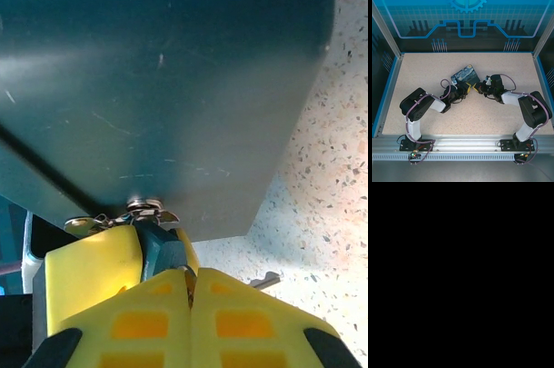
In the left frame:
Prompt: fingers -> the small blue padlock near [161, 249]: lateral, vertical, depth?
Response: left 0.8 centimeters / up 0.4 centimeters / forward 1.1 centimeters

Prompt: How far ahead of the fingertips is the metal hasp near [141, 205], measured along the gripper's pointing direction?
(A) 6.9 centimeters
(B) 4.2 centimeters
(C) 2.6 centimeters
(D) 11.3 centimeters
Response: (C)

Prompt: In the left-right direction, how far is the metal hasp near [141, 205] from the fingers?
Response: left 1.6 centimeters

